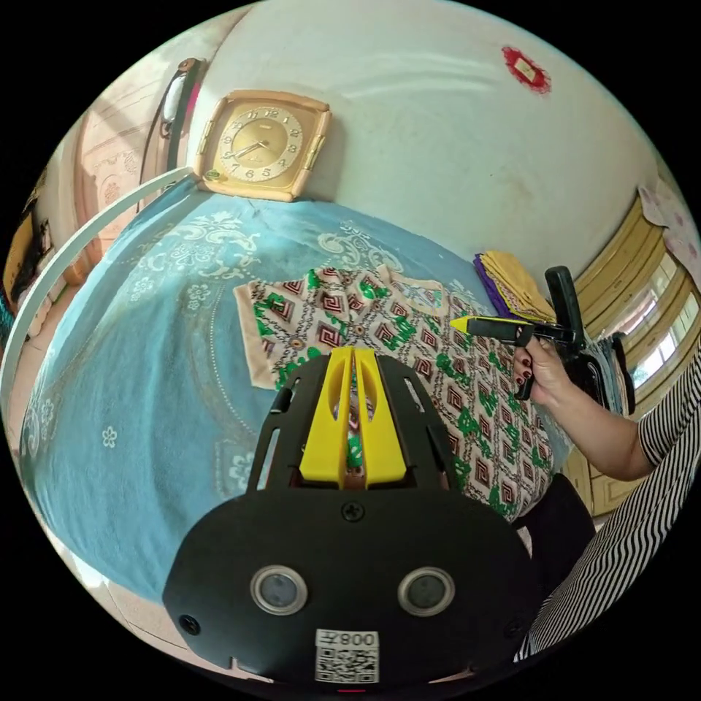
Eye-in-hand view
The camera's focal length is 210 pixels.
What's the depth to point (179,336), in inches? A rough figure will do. Around 9 in.
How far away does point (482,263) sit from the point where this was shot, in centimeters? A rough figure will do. Around 78 cm.
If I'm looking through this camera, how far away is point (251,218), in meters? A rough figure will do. Around 0.44 m.
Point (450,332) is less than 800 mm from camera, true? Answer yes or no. Yes.
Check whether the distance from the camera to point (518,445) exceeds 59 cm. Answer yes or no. No.
